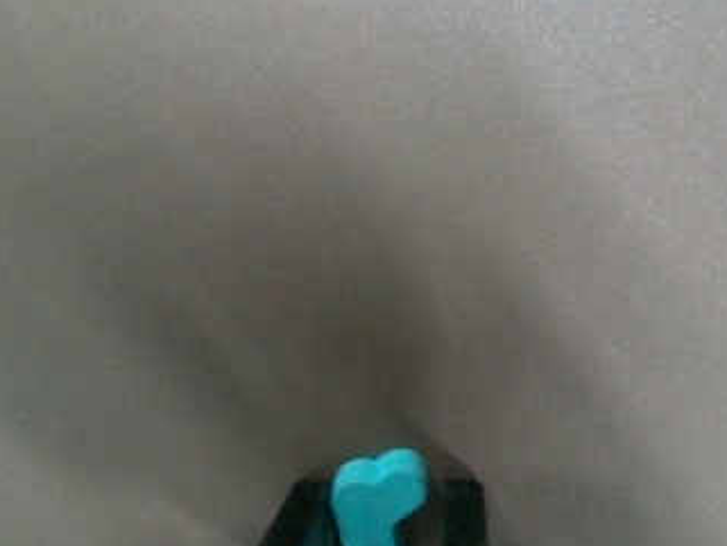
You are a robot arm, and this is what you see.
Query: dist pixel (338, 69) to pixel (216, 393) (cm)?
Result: 5.9
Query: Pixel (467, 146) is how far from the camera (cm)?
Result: 14.2
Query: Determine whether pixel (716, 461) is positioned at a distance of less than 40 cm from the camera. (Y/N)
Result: Y
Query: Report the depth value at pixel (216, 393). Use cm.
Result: 15.5
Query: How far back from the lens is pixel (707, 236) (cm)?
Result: 14.4
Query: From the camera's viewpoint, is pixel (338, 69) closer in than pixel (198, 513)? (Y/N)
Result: Y
